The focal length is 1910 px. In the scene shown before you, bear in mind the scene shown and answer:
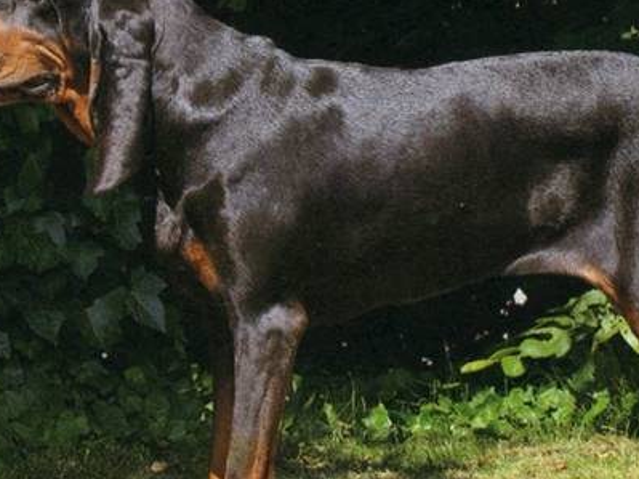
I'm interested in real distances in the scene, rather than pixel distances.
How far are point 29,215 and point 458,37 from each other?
9.06 ft

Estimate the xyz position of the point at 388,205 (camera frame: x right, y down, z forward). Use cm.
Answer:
(20, -10, 550)

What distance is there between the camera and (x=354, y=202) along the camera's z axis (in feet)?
17.9

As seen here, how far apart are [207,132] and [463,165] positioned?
0.75m

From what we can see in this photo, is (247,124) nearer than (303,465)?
Yes

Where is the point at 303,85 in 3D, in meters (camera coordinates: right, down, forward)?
(-0.05, -0.44, 5.52)

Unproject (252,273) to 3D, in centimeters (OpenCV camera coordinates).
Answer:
(-19, 9, 532)

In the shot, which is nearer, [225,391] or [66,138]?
[225,391]

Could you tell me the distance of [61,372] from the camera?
8.53 m

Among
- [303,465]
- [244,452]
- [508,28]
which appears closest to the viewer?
[244,452]

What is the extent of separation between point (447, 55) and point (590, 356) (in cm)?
194

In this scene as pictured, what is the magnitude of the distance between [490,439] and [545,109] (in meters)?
3.53

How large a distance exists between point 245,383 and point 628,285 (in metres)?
1.13

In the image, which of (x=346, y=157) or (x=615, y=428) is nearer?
(x=346, y=157)

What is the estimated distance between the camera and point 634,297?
17.8 ft

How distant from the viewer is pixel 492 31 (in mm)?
9954

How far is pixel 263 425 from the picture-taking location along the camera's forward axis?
5.27m

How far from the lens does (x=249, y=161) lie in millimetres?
5367

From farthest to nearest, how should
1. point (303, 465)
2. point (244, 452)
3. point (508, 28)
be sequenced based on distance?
1. point (508, 28)
2. point (303, 465)
3. point (244, 452)

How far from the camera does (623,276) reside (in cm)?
547

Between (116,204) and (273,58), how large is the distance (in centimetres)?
287

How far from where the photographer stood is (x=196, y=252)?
540 cm

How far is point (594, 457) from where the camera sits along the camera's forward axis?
8.30 meters
